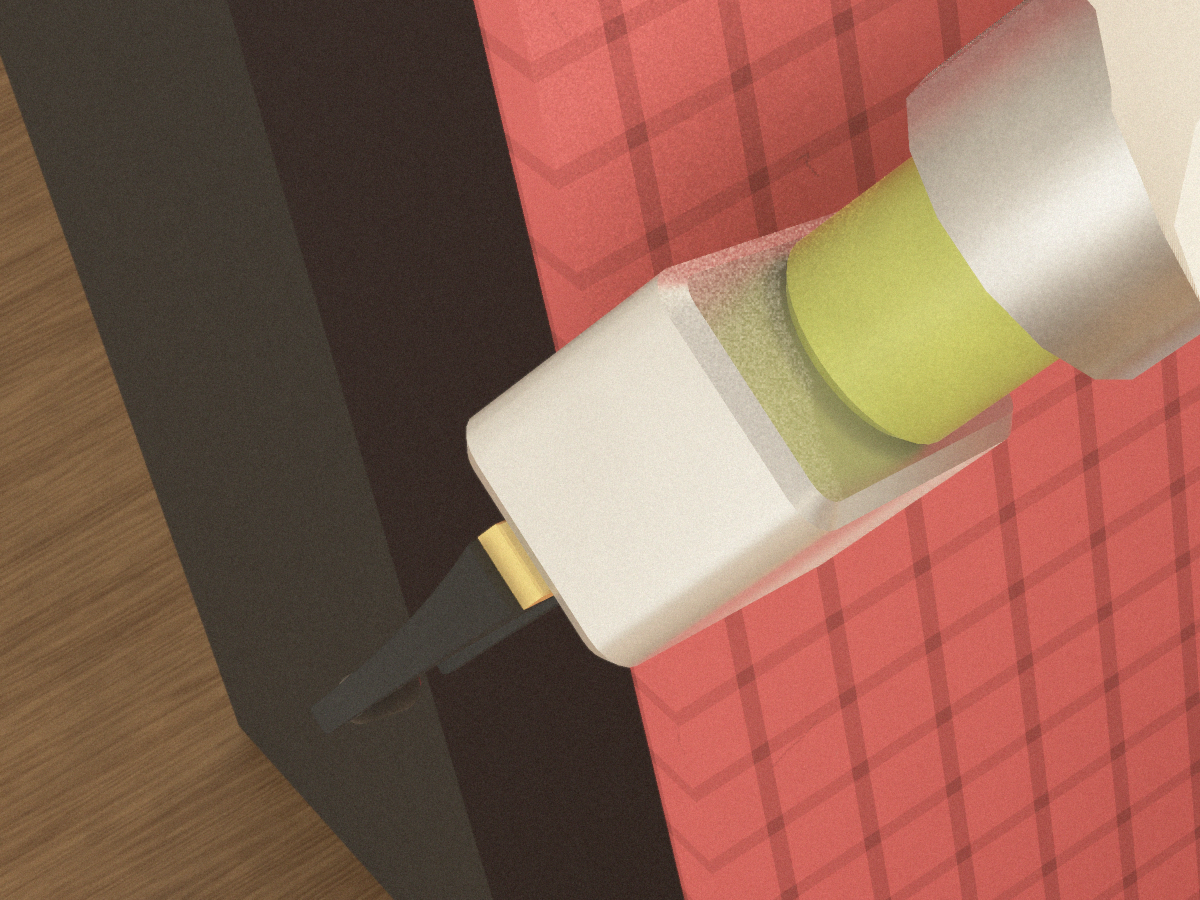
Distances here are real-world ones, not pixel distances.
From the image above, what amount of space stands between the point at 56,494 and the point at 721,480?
1.97m

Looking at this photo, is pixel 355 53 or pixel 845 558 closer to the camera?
pixel 845 558

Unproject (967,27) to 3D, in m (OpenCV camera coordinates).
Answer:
(0.085, -0.098, 0.750)

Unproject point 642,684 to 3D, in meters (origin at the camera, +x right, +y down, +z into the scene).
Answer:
(0.011, 0.060, 0.823)

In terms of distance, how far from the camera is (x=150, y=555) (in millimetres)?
2428

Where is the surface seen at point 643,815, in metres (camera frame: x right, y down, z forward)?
(0.026, 0.220, 1.942)

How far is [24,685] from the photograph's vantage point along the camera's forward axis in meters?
2.35

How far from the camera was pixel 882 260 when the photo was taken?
0.59m

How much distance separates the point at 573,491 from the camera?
23.59 inches

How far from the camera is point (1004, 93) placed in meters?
0.57

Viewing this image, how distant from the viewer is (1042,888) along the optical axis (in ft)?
3.10

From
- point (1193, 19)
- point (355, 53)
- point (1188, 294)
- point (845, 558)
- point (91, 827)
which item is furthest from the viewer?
point (91, 827)

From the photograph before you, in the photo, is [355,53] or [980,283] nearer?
[980,283]

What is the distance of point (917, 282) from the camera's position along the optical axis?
1.927 feet

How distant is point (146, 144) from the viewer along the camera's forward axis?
5.640 ft

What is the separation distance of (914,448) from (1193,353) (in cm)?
26.5

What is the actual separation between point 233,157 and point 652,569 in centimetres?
103.3

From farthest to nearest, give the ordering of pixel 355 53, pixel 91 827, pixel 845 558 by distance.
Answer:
pixel 91 827, pixel 355 53, pixel 845 558

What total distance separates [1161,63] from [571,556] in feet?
0.49

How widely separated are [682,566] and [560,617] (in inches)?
48.26

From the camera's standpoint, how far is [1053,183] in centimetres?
56.0

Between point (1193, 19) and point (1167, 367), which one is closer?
point (1193, 19)

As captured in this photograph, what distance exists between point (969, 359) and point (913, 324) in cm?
1.2
